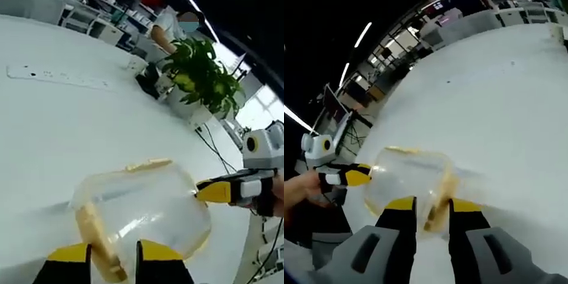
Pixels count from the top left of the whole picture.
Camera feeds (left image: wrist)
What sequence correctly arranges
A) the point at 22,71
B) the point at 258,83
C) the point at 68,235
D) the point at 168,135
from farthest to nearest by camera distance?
1. the point at 258,83
2. the point at 168,135
3. the point at 22,71
4. the point at 68,235

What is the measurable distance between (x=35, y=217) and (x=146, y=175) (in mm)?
121

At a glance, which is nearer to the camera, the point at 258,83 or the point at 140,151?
the point at 140,151

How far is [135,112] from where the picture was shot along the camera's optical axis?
18.40 inches

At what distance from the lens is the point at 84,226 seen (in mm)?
109

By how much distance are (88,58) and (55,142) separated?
441 millimetres

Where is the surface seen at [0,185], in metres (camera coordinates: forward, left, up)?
(0.136, 0.143, -0.042)

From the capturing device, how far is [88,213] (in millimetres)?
111

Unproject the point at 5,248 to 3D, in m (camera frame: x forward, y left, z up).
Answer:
(0.101, 0.117, -0.092)

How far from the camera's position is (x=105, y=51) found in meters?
0.76

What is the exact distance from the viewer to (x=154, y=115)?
54.3cm

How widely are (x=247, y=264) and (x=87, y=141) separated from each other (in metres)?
3.10

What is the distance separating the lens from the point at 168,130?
537mm

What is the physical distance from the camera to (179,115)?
2.381 feet

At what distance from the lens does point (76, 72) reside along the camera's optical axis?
0.41 metres

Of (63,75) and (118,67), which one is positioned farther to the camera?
(118,67)

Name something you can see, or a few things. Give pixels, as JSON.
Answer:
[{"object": "clear container", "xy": [142, 215]}]

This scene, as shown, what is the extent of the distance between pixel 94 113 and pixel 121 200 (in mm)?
232
